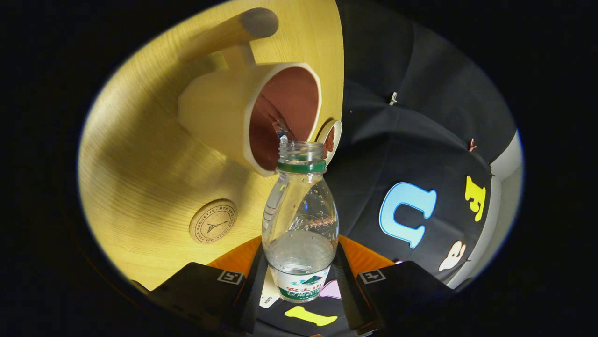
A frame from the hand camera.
Estimate the camera's range to the round wooden coaster at column 213, row 221. I need it in cm.
around 21.1 cm
The spot at column 386, row 226 to the round wooden coaster at column 213, row 221, how far (cm)?
around 61.5 cm
Give me the range from the camera to the spot at column 397, row 125. I need it in cm.
around 71.8 cm
